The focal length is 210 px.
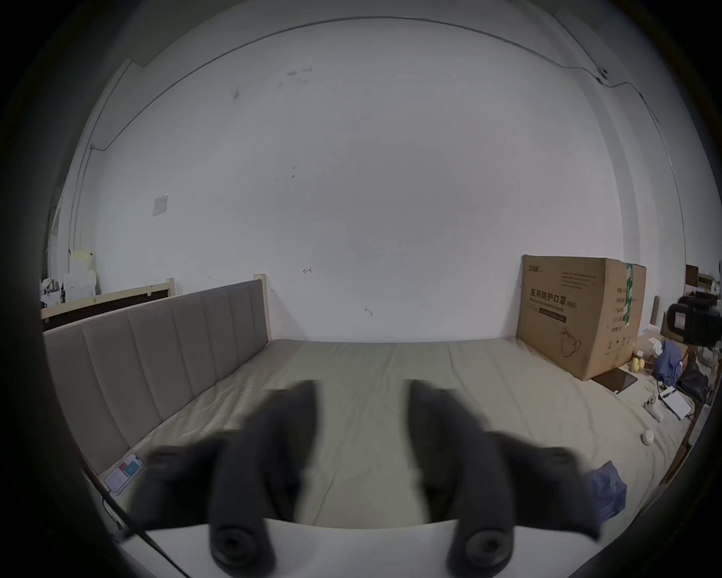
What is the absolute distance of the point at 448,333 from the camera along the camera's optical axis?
112.7 centimetres

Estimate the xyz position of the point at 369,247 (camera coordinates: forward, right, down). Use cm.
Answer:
(109.6, 4.3, -22.0)

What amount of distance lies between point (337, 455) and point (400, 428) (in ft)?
0.612

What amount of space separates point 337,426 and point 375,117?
1461mm

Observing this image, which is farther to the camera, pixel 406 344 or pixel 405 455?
pixel 406 344

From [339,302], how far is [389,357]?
404 mm

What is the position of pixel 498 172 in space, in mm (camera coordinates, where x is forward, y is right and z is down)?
(962, 801, -687)

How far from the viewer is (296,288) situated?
1156 millimetres

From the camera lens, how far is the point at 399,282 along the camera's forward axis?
1110mm

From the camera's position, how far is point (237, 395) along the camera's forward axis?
601mm

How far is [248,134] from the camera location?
104.1 centimetres

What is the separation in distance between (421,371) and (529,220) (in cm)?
109.4

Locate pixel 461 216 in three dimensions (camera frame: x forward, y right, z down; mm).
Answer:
(1030, 539, -397)

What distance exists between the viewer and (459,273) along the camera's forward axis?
3.532 feet

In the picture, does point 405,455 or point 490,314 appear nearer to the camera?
point 405,455

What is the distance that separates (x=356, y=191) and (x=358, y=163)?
0.169 meters

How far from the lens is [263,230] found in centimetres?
112.4

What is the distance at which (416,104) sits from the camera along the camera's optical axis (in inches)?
36.94

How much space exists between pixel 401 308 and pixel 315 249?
0.559 meters

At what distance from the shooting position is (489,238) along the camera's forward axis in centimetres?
103.2

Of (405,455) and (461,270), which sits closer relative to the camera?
(405,455)
